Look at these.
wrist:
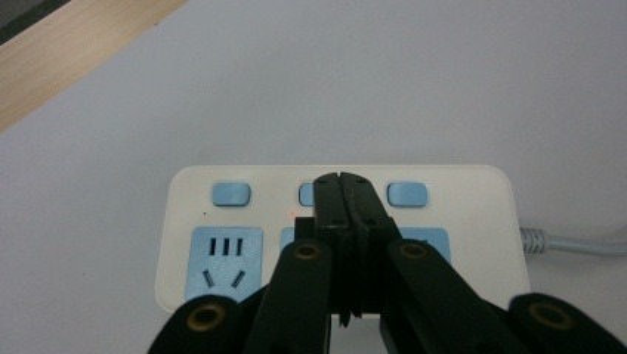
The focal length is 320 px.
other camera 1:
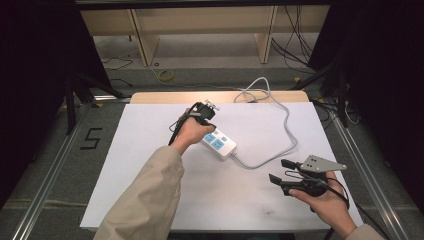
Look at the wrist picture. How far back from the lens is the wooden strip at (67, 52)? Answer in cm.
About 24.4 cm.

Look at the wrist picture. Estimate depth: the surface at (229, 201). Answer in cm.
The depth is 15.4 cm.

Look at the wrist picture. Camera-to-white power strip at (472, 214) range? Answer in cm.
It's roughly 15.3 cm from the lens.

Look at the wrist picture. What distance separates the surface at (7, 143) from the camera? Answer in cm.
The surface at (7, 143) sits about 20.4 cm away.

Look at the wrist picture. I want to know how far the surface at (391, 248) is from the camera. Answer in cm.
Estimated at 7.3 cm.

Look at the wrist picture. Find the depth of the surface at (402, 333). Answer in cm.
6.6 cm, roughly.

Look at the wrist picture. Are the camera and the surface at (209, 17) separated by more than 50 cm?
No.

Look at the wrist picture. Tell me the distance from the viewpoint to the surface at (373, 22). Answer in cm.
The surface at (373, 22) sits about 22.8 cm away.

